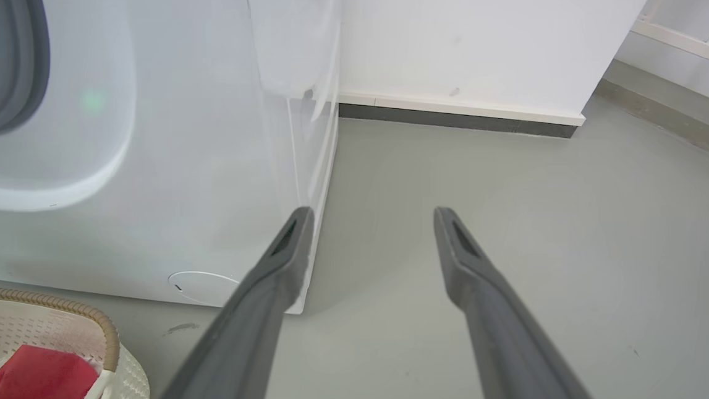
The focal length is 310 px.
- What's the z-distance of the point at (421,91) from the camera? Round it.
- about 32 inches
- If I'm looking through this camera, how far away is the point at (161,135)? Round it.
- about 9 inches
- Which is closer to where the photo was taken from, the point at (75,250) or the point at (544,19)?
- the point at (75,250)
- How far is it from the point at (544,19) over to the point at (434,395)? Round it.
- about 31 inches
